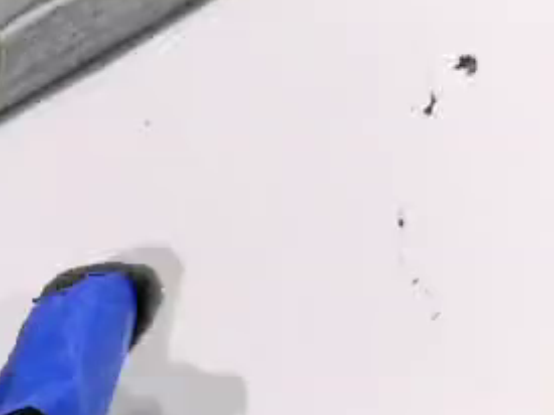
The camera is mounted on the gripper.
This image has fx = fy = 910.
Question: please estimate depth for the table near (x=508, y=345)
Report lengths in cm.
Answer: The table near (x=508, y=345) sits about 13.9 cm away.

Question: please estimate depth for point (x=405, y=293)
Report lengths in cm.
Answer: Point (x=405, y=293) sits about 14.8 cm away.

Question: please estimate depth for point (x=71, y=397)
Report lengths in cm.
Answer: Point (x=71, y=397) sits about 10.9 cm away.

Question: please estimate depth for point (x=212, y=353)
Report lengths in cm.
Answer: Point (x=212, y=353) sits about 16.0 cm away.

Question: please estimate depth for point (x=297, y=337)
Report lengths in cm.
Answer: Point (x=297, y=337) sits about 15.4 cm away.

